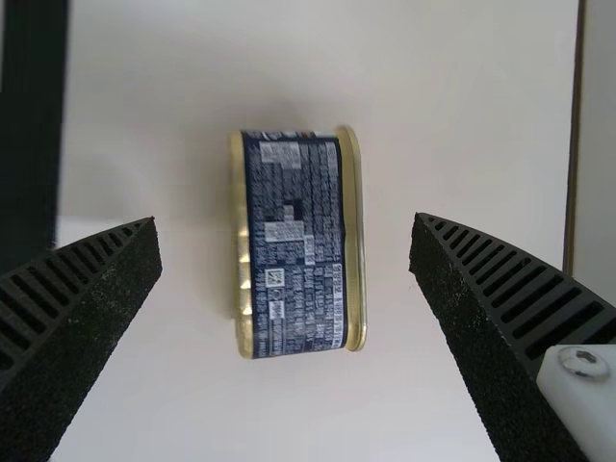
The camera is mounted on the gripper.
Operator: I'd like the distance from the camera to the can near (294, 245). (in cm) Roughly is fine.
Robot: Around 14 cm.
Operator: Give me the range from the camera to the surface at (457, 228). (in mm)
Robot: 106 mm.
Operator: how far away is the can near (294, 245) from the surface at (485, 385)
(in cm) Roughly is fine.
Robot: Around 8 cm, point to point.
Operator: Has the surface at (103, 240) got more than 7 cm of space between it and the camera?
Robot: Yes
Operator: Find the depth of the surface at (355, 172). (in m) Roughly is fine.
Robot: Maybe 0.15 m.
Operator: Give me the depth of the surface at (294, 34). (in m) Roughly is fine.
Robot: 0.19 m from the camera.
